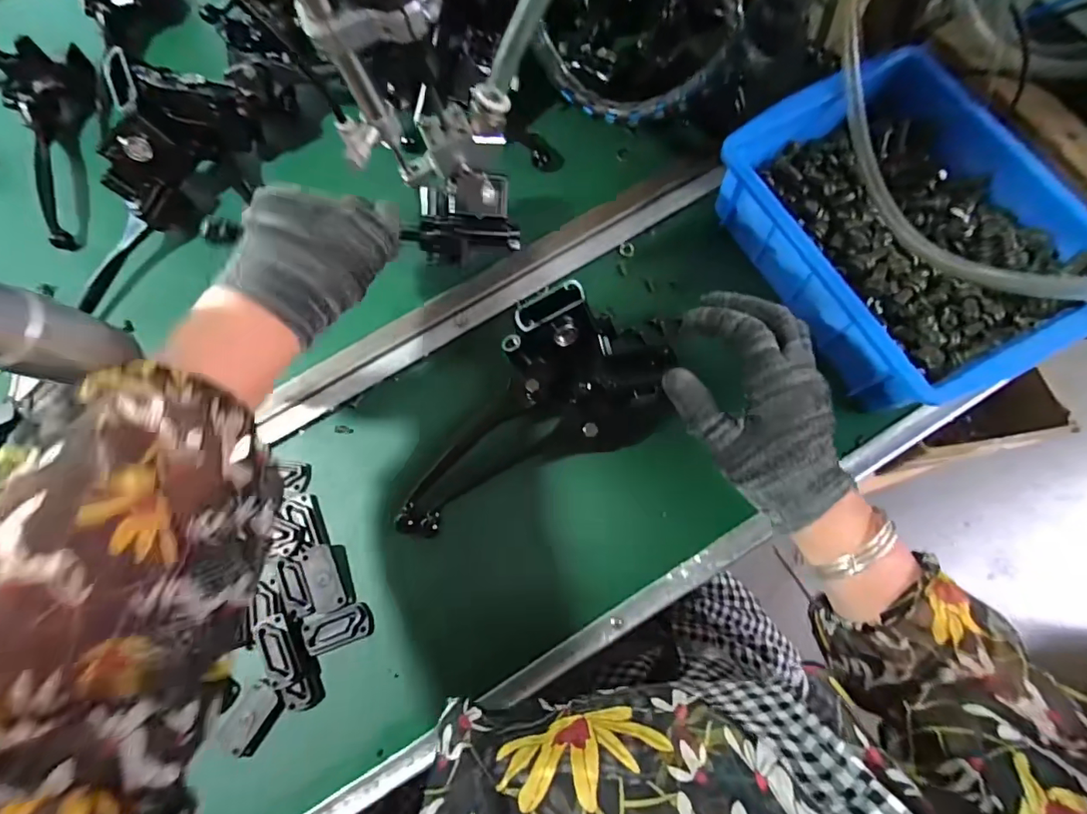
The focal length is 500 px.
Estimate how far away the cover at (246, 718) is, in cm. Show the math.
Edge pixels: (272, 687), (227, 751)
Real size ≈ 5.5 cm
Apparent size = √((272 - 227)² + (751 - 687)²) = 78 px
Depth = focal length · real size / apparent size = 500 · 5.5 / 78 = 35.3 cm
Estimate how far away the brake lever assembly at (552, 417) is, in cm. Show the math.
Edge pixels: (395, 527), (669, 402)
Real size ≈ 22.3 cm
Apparent size = √((669 - 395)² + (527 - 402)²) = 301 px
Depth = focal length · real size / apparent size = 500 · 22.3 / 301 = 37.0 cm
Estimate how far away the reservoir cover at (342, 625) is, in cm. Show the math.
Edge pixels: (302, 639), (373, 618)
Real size ≈ 5.4 cm
Apparent size = √((373 - 302)² + (639 - 618)²) = 74 px
Depth = focal length · real size / apparent size = 500 · 5.4 / 74 = 36.5 cm
